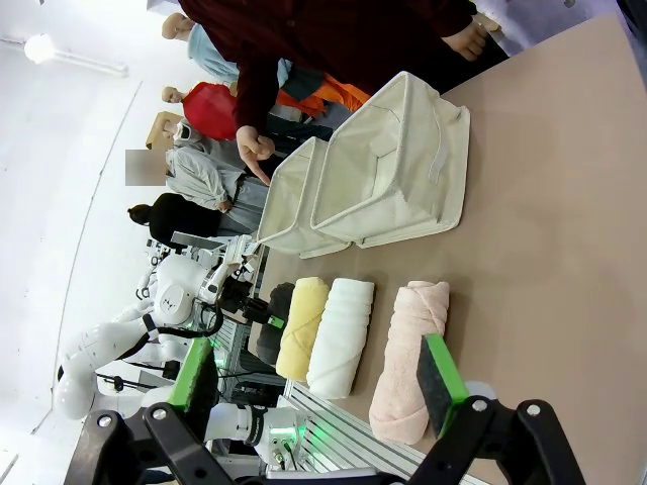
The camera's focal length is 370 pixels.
depth from camera for the spot at (352, 45)
Use meters.
0.71 m
Give the depth of the spot at (450, 291) relative to the camera. Use meters.
0.49 m
Out of the spot at (123, 25) and the spot at (144, 197), which one is the farther away?
the spot at (144, 197)
farther from camera: the spot at (514, 297) than the spot at (20, 228)? Yes or no?
no
Guess how far the spot at (238, 367) is from the lens. Use meters.
2.09 m
What's the length of the vector from the spot at (144, 197) to the spot at (123, 25), in meters?
2.60 m
